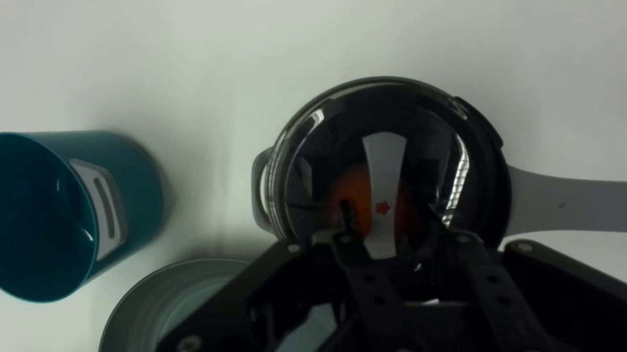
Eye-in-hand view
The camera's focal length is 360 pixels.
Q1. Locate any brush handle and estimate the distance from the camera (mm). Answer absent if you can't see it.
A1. absent

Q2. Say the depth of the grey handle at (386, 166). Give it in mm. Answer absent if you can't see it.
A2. 158

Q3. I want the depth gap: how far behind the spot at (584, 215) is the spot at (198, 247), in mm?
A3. 139

